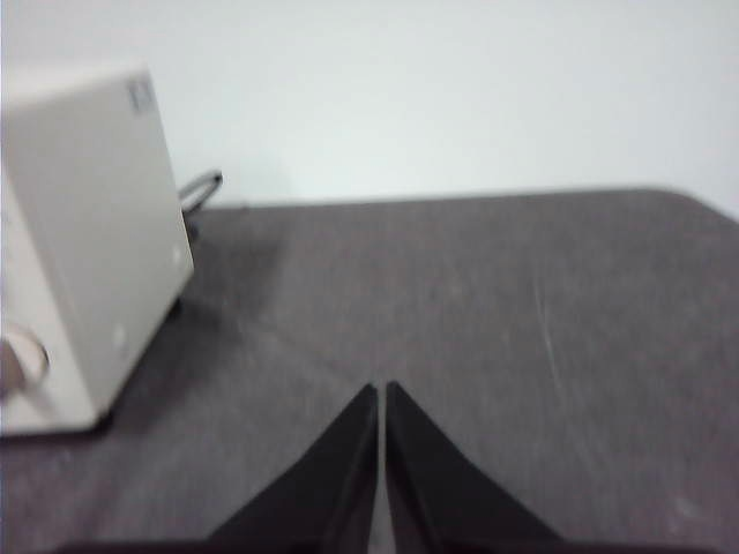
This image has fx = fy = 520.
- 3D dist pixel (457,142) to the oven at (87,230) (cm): 50.0
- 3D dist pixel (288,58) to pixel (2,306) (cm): 47.7
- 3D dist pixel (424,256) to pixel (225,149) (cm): 31.6
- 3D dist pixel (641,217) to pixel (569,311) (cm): 25.5
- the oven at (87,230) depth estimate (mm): 283
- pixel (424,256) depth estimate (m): 0.533
